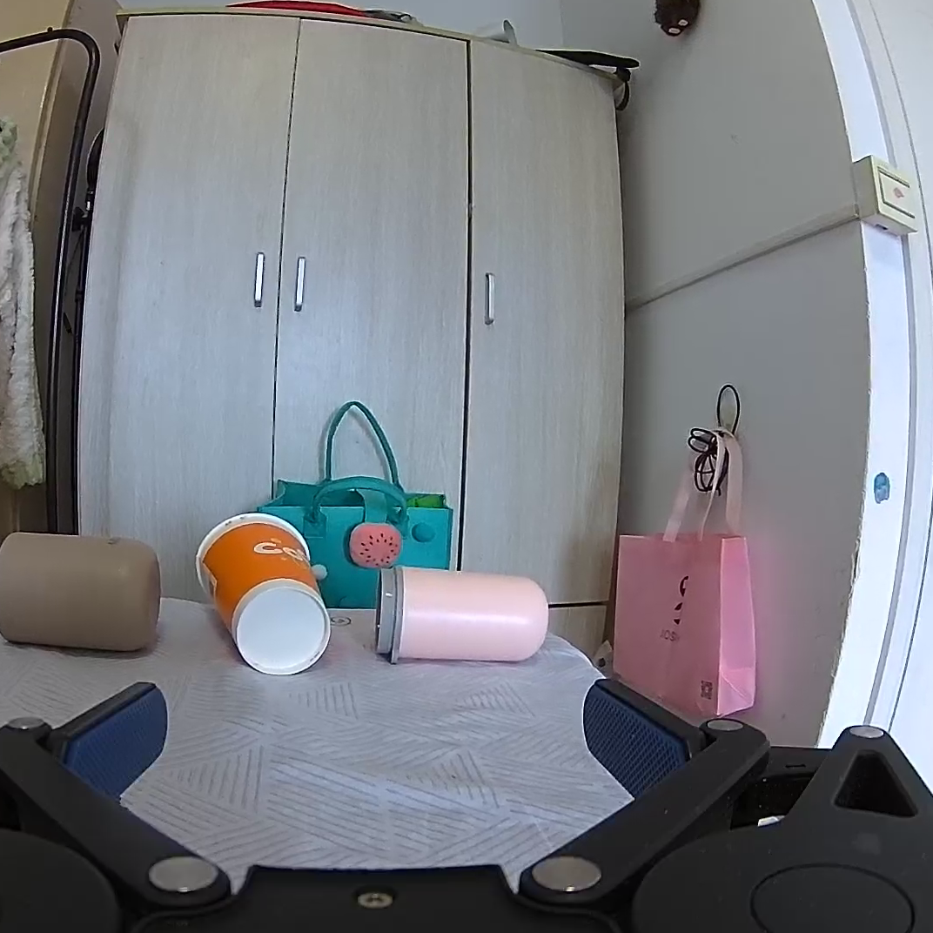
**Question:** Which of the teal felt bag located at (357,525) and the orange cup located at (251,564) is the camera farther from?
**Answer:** the teal felt bag

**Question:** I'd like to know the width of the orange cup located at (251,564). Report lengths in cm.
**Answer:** about 6.6 centimeters

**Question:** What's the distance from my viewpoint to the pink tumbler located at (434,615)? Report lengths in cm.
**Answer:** about 41.4 centimeters

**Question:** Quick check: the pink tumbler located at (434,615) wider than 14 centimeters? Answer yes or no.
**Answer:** no

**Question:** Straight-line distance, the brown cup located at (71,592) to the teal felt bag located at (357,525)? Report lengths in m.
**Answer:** about 0.599 meters

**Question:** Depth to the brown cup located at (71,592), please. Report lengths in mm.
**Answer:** about 375 millimeters

